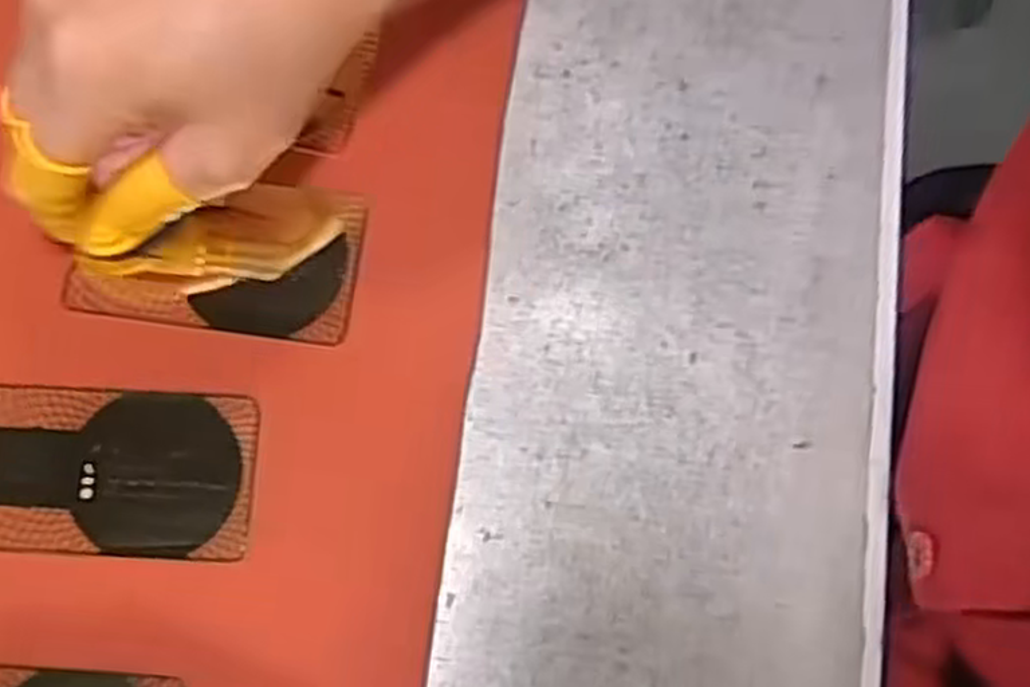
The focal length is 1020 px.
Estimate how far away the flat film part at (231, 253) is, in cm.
30.8
